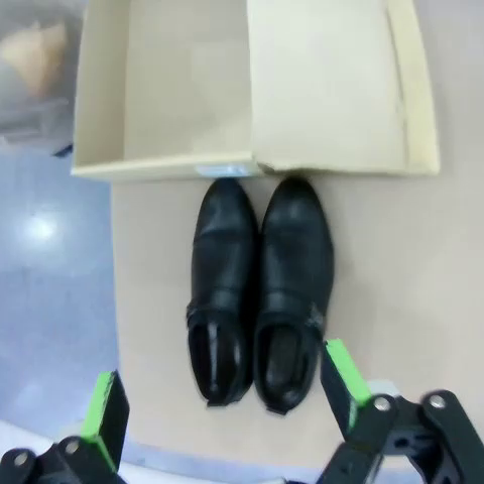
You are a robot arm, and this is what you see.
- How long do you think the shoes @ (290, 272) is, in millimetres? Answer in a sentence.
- It comes to about 273mm.
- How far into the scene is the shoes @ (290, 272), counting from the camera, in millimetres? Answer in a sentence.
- It's about 385mm away.
